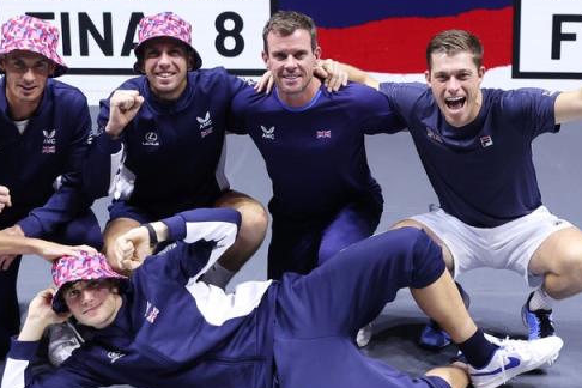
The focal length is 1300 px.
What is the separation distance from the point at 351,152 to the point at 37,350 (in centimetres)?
173

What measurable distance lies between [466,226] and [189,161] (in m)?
1.34

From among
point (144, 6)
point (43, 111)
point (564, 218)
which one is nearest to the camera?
point (43, 111)

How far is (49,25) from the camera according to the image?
6.05 meters

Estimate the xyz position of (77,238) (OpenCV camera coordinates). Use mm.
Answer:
(-995, 209, 6017)

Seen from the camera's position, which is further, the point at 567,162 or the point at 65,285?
the point at 567,162

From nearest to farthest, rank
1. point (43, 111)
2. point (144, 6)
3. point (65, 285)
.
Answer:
point (65, 285)
point (43, 111)
point (144, 6)

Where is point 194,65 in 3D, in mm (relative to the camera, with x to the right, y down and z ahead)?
(-464, -619, 6258)

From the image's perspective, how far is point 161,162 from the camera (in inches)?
244

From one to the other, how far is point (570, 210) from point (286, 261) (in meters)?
2.42

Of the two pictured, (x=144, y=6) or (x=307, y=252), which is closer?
(x=307, y=252)

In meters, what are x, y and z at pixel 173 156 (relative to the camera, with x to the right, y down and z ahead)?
(-0.56, -0.18, 6.19)

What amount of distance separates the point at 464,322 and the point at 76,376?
161 cm

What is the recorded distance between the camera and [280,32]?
5.88 metres

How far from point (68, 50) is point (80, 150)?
4.76m

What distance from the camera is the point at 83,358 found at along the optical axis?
5322mm

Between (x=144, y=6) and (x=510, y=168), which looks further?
(x=144, y=6)

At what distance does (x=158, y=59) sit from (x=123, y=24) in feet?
15.2

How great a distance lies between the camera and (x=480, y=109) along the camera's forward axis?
5810 millimetres

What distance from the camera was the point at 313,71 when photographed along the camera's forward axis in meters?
6.13

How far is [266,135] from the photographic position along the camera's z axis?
618 centimetres

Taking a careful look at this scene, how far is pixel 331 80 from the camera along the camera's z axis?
241 inches

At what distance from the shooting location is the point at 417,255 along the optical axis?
5254 mm
